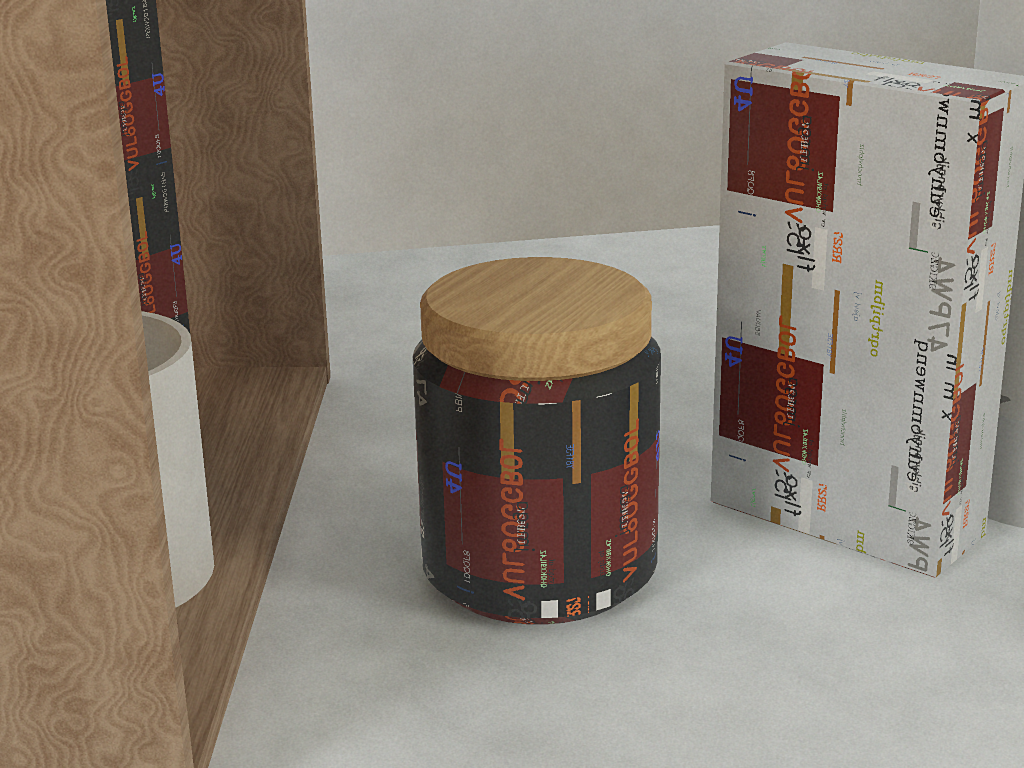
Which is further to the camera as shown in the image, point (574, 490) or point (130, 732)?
point (574, 490)

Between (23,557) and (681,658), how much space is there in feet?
0.664

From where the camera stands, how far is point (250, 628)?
0.529 metres

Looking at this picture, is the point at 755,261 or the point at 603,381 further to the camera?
the point at 755,261

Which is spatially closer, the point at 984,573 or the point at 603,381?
the point at 603,381

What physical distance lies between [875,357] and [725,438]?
0.071 m

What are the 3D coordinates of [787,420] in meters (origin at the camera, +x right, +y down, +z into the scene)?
(0.093, 0.012, 0.568)

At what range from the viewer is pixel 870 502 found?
557 mm

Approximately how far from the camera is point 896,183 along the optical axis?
0.513m

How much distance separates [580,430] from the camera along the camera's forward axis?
498 mm

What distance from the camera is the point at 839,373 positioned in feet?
1.800

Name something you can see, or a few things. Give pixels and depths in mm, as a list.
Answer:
- box (864, 296): 533 mm

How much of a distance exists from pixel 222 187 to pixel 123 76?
0.414ft

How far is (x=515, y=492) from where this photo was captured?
1.656ft

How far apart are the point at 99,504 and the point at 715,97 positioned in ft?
2.504

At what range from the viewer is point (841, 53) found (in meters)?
0.546

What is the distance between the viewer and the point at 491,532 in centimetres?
51.3

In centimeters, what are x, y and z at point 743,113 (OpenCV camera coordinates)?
(7.5, -8.7, 54.0)
